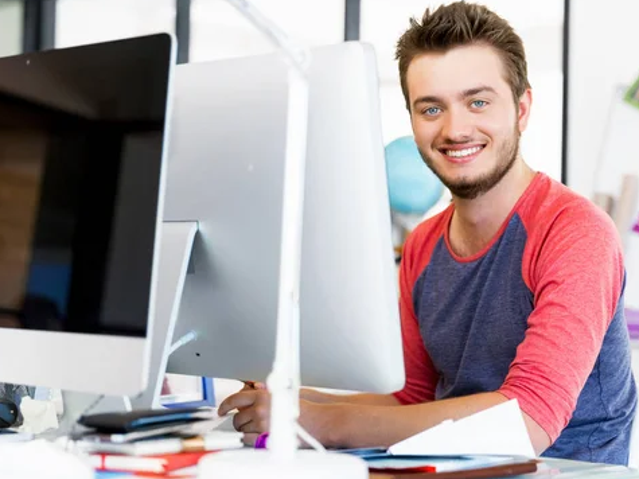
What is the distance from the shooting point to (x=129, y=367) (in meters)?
1.03

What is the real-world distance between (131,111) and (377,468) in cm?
45

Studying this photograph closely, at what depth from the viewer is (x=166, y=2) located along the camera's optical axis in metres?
5.75

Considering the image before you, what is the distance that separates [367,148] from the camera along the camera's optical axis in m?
1.19

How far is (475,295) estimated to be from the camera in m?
1.76

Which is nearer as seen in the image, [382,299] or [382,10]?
[382,299]

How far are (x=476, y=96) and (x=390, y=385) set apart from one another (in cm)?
72

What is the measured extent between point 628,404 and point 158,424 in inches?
33.9

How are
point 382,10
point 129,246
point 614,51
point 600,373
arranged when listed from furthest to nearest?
point 382,10 > point 614,51 > point 600,373 > point 129,246

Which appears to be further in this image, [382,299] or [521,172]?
[521,172]

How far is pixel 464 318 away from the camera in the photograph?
1.77 m

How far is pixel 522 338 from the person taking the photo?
1663 mm

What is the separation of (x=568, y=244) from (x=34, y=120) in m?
0.80

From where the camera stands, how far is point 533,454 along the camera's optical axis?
130cm

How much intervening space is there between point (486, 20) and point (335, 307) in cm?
76

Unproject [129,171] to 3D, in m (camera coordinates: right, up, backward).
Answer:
(-0.19, 0.07, -1.09)

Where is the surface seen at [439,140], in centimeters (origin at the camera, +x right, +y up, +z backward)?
(20, 17, -182)

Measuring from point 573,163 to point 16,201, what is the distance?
123 inches

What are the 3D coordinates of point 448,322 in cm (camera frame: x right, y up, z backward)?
(22, -14, -180)

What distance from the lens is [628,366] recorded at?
1.70 m

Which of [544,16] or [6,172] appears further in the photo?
[544,16]

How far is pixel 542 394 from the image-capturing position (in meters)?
1.38

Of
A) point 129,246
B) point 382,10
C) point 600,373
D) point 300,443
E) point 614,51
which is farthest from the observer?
point 382,10
